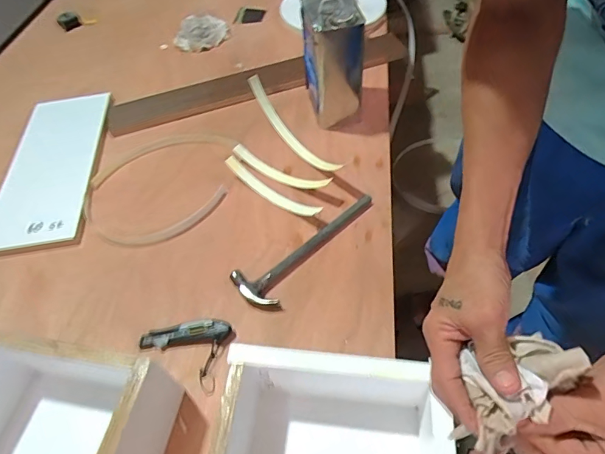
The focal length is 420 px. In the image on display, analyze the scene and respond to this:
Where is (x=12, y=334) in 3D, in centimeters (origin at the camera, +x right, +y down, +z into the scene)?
(-47.0, 17.4, 67.3)

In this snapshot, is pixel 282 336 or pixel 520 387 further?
pixel 282 336

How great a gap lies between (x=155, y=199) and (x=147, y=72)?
0.463 metres

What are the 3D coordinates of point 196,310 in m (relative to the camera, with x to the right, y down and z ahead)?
(-0.182, 0.143, 0.716)

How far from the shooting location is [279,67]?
1089mm

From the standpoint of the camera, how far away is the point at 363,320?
684 mm

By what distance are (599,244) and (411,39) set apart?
1.314 meters

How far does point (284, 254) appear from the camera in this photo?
772mm

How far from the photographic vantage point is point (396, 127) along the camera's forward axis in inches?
60.16

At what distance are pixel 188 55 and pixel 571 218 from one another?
1.031 metres

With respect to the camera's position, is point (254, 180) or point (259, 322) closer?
point (259, 322)

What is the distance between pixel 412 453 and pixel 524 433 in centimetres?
28.6

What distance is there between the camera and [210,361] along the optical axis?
65.6 centimetres

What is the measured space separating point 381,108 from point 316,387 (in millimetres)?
700

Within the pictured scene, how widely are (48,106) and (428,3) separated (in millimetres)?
1693

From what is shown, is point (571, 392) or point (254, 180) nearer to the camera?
point (571, 392)

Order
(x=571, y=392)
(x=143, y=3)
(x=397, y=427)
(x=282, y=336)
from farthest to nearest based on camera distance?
(x=143, y=3)
(x=282, y=336)
(x=397, y=427)
(x=571, y=392)

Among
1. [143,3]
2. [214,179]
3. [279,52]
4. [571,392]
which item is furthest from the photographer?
[143,3]

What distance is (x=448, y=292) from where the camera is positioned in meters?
0.347

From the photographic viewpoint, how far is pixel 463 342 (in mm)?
343

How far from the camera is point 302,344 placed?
66.3 cm

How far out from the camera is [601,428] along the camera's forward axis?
27.9cm

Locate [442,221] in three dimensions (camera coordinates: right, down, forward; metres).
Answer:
(0.266, -0.010, 0.789)
